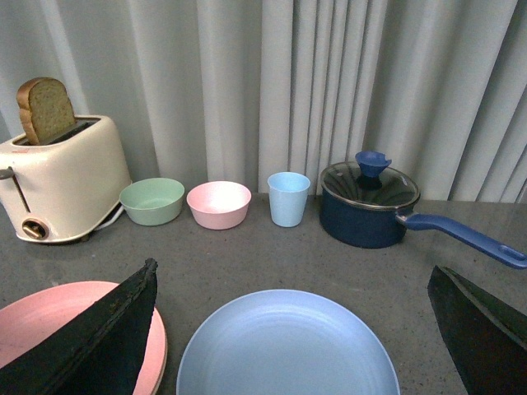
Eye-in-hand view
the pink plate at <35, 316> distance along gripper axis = 0.194 metres
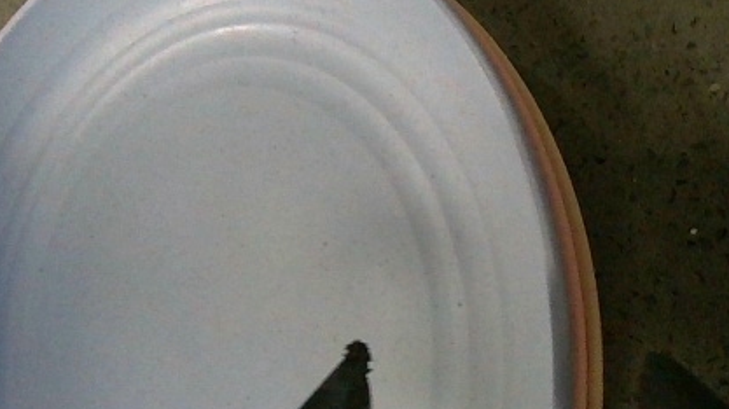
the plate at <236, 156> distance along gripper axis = 0.086 metres
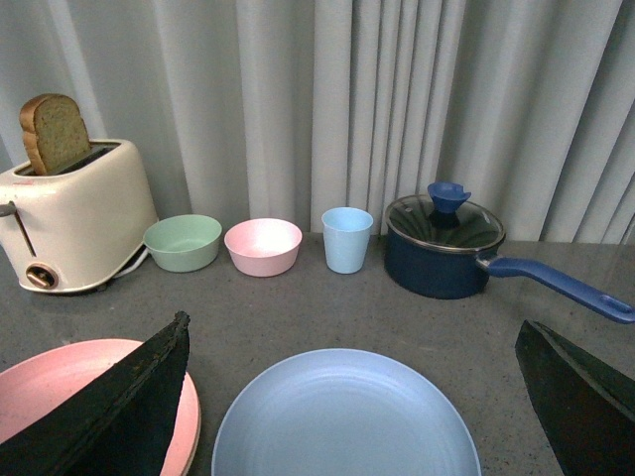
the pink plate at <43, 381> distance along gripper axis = 0.194 metres
